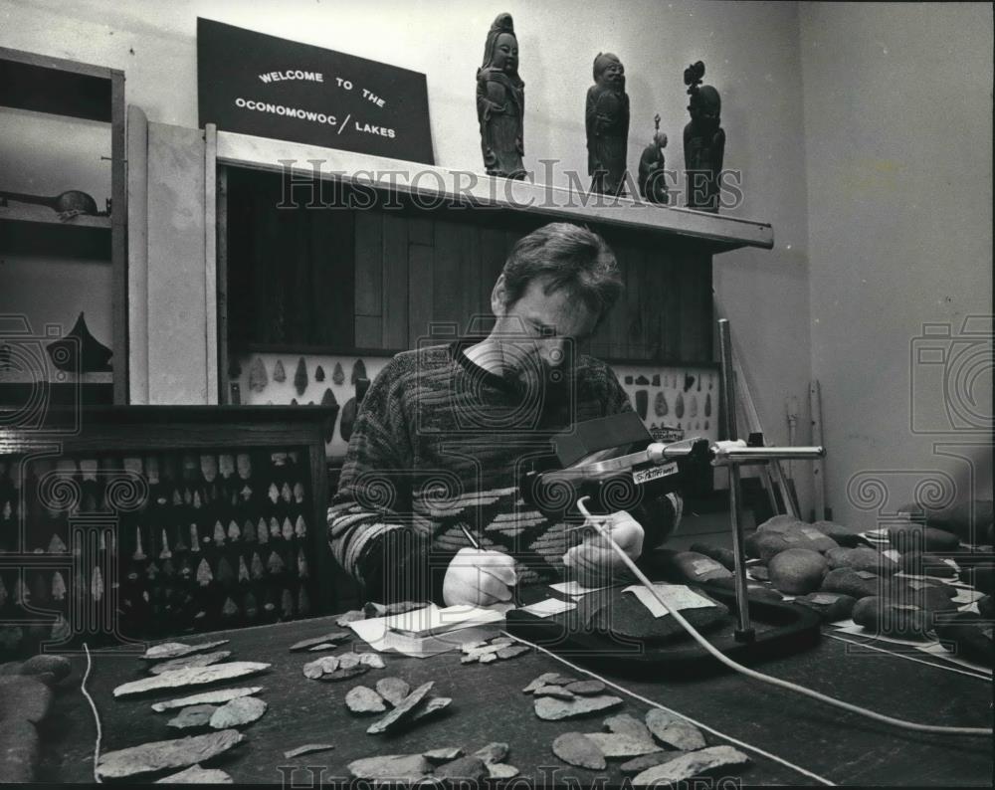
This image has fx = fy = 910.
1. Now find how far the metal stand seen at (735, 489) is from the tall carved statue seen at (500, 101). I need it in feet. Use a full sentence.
From the tall carved statue seen at (500, 101) to the metal stand seen at (735, 489) it is 4.3 feet.
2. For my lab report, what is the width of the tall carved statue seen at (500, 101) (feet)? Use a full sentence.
Side to side, the width of the tall carved statue seen at (500, 101) is about 0.4 feet.
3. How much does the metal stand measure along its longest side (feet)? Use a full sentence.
Taking its longest dimension, the metal stand measures about 1.5 feet.
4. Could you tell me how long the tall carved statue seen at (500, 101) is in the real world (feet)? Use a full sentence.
The real-world length of the tall carved statue seen at (500, 101) comes to approximately 1.3 feet.
